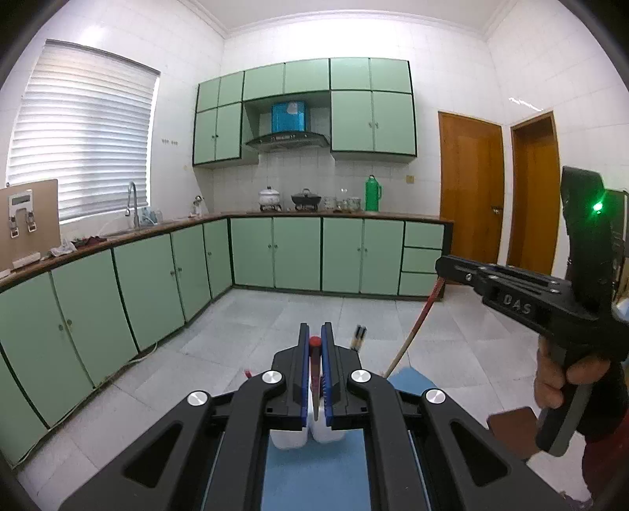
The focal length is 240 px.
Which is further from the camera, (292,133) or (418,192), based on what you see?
(418,192)

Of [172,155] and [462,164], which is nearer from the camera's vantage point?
[172,155]

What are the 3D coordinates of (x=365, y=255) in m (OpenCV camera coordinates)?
(0.452, -0.108, 2.091)

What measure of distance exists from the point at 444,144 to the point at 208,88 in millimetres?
2698

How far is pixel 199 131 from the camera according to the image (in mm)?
2137

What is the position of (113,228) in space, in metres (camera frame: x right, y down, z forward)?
(-1.518, -0.295, 1.336)

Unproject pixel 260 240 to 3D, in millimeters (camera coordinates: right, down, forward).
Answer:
(-520, -257, 2260)

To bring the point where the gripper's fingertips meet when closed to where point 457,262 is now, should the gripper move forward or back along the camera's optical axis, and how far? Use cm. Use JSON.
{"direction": "forward", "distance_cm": 4.5}

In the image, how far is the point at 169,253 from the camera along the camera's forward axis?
143.9 cm

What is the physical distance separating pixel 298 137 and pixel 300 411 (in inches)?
89.98

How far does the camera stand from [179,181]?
6.922 feet

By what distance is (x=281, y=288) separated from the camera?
7.760ft

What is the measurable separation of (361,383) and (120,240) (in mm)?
1484

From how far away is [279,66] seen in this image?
1783mm

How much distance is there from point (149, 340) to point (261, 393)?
1660mm

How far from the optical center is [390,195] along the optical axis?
93.91 inches

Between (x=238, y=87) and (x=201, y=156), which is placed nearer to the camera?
(x=238, y=87)

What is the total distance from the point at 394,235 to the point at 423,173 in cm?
90.6

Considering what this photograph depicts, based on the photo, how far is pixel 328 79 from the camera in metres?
1.757

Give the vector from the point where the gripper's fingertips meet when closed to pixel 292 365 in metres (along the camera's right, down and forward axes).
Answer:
(-0.008, 0.002, -0.044)

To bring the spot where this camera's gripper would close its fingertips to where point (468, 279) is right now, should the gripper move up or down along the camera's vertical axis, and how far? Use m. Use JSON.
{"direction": "up", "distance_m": 0.025}

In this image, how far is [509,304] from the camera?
10.1 cm

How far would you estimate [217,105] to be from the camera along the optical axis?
6.608 ft

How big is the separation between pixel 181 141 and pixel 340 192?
1822 mm

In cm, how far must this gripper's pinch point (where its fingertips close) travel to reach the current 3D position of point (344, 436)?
38.3
